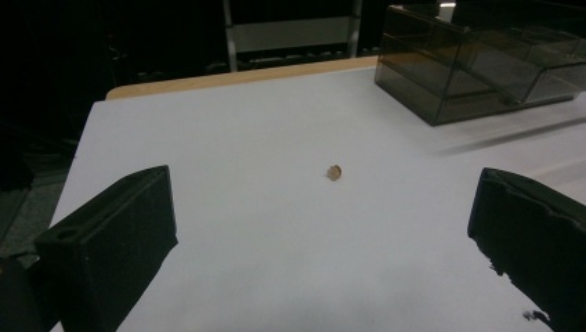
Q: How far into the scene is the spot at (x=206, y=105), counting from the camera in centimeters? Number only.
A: 38.7
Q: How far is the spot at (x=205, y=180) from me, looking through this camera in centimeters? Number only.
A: 27.2
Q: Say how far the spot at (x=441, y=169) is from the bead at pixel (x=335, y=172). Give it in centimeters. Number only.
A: 10.6
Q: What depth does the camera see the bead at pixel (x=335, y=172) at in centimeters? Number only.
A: 27.1
